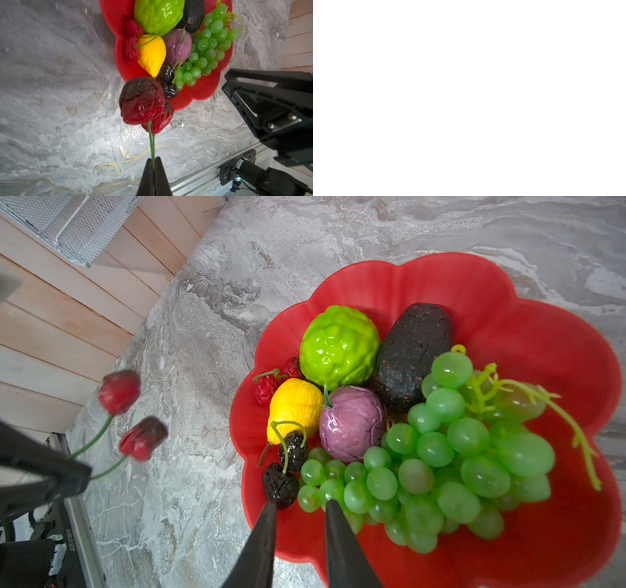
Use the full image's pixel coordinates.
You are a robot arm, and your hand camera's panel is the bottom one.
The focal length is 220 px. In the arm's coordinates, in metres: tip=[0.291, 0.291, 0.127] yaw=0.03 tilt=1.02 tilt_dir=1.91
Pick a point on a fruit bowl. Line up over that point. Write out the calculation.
Fruit bowl: at (440, 284)
Where the gripper would land: (355, 510)
Offset right in the image ~ 0.102 m
Offset up in the image ~ 0.157 m
Image right, in the arm's axes = (cos(yaw), sin(yaw)) = (cos(0.03), sin(0.03)) = (1.000, 0.030)
Image up, in the arm's axes = (-sin(yaw), cos(yaw)) = (-0.030, 1.000)
Move = offset right * image right + offset up * image up = 0.102 * (1.000, 0.030) + 0.157 * (-0.030, 1.000) = (0.097, 0.160) m
Target = tip + move = (0.291, 0.291) + (0.097, 0.160) = (0.388, 0.451) m
Distance to move = sqrt(0.097**2 + 0.160**2) = 0.187 m
Lined up before moving (within 0.02 m)? 0.187 >= 0.02, so no
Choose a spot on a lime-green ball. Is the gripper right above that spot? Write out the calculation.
Lime-green ball: at (338, 347)
Where the gripper would land: (355, 510)
Offset right in the image ~ 0.017 m, ignoring height (the point only appears left of the landing spot because of the viewpoint)
Offset up in the image ~ 0.104 m
Image right, in the arm's axes = (cos(yaw), sin(yaw)) = (cos(0.03), sin(0.03)) = (1.000, 0.030)
Image up, in the arm's axes = (-sin(yaw), cos(yaw)) = (-0.030, 1.000)
Move = offset right * image right + offset up * image up = 0.017 * (1.000, 0.030) + 0.104 * (-0.030, 1.000) = (0.014, 0.105) m
Target = tip + move = (0.291, 0.291) + (0.014, 0.105) = (0.305, 0.396) m
Distance to move = sqrt(0.014**2 + 0.105**2) = 0.106 m
Lined up (within 0.02 m)? 0.106 >= 0.02, so no
